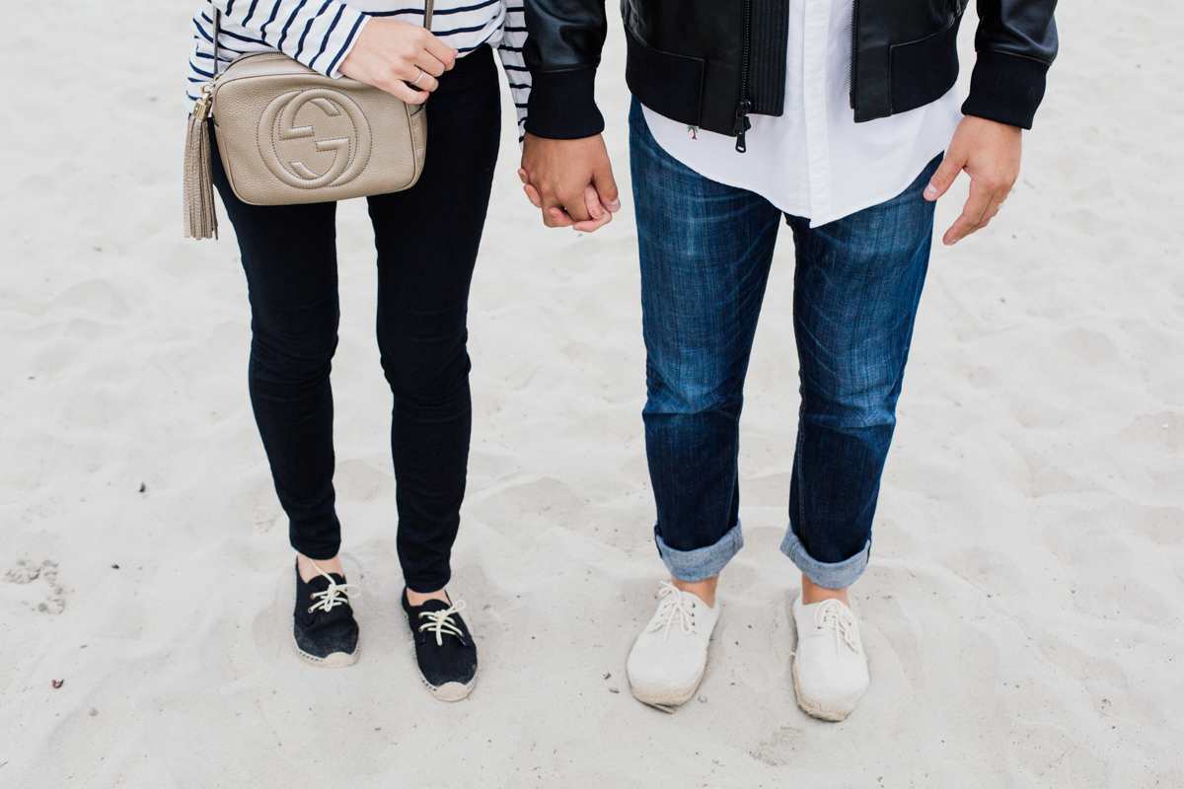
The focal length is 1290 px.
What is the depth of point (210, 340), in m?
2.263
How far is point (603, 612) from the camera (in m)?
1.786
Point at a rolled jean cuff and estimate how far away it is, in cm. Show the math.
Location: (823, 568)
Edges: (781, 551), (862, 574)
Span in the image = √((862 − 781)² + (574 − 551)²) = 84 px
True span ≈ 10.7 cm
Depth = focal length × true span / span in the image = 1290 × 10.7 / 84 = 164.3 cm
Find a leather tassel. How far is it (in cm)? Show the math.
Location: (199, 178)
Edges: (197, 102), (200, 239)
Span in the image = √((200 − 197)² + (239 − 102)²) = 137 px
True span ≈ 14.5 cm
Depth = focal length × true span / span in the image = 1290 × 14.5 / 137 = 136.5 cm
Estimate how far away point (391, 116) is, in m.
1.298
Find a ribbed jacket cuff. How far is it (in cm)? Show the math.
Location: (1005, 89)
Edges: (963, 103), (1043, 82)
Span in the image = √((1043 − 963)² + (103 − 82)²) = 83 px
True span ≈ 8.4 cm
Depth = focal length × true span / span in the image = 1290 × 8.4 / 83 = 130.6 cm
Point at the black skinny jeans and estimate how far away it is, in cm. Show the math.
Location: (407, 330)
Edges: (331, 557), (458, 60)
Span in the image = √((458 − 331)² + (557 − 60)²) = 513 px
True span ≈ 58.2 cm
Depth = focal length × true span / span in the image = 1290 × 58.2 / 513 = 146.4 cm
